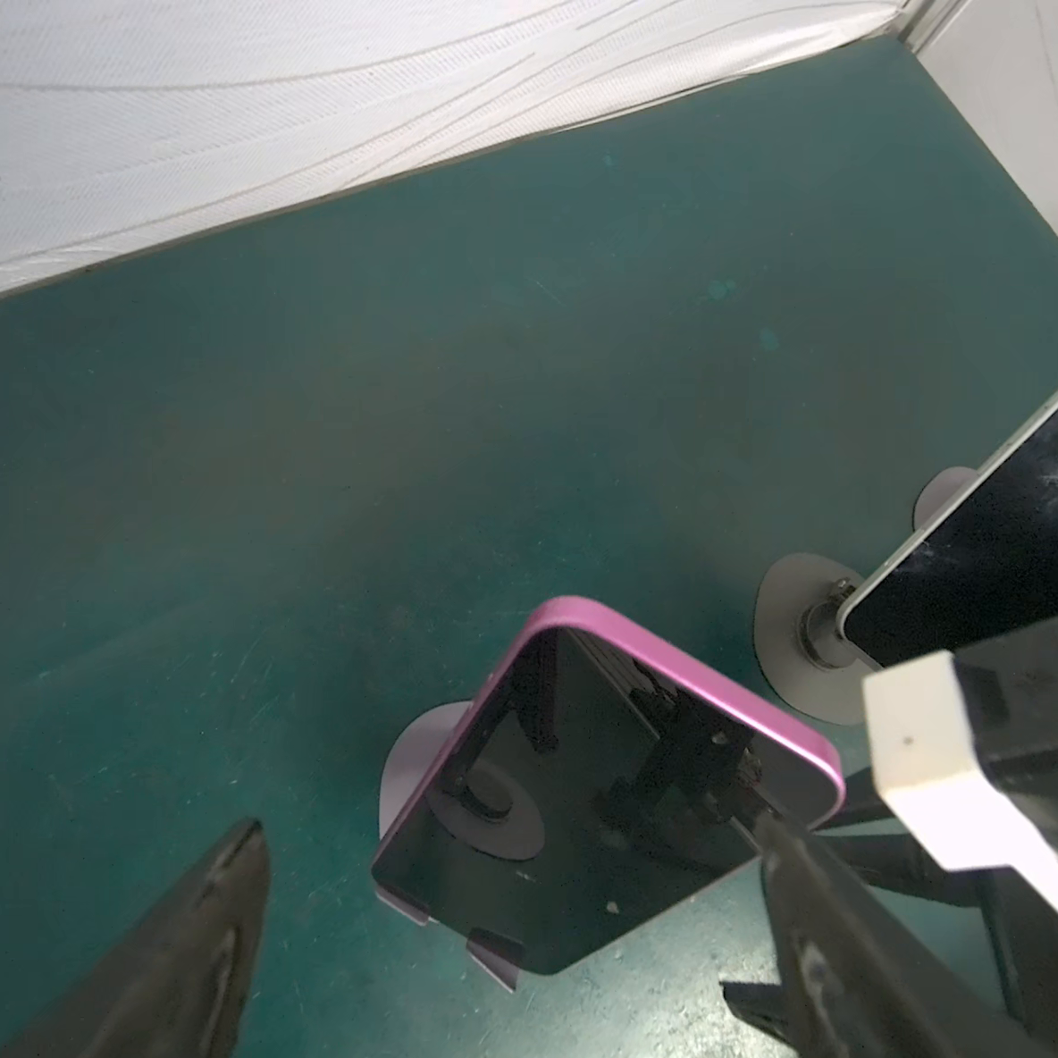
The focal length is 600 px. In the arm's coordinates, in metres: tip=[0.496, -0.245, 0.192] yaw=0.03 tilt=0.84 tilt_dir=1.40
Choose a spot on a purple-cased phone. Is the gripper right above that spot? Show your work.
Purple-cased phone: at (609, 768)
Where the gripper would land: (462, 819)
Error right in the picture ≈ 0.026 m
Error up in the picture ≈ 0.012 m
Picture right, in the arm's axes = (cos(yaw), sin(yaw)) = (cos(0.03), sin(0.03)) = (1.000, 0.030)
Picture up, in the arm's axes = (-sin(yaw), cos(yaw)) = (-0.030, 1.000)
Move = error right × picture right + error up × picture up = 0.026 × (1.000, 0.030) + 0.012 × (-0.030, 1.000) = (0.026, 0.013) m
Target = tip + move = (0.496, -0.245) + (0.026, 0.013) = (0.522, -0.232) m
Distance to move = √(0.026² + 0.013²) = 0.029 m
Lined up (within 0.02 m)? 0.029 ≥ 0.02, so no
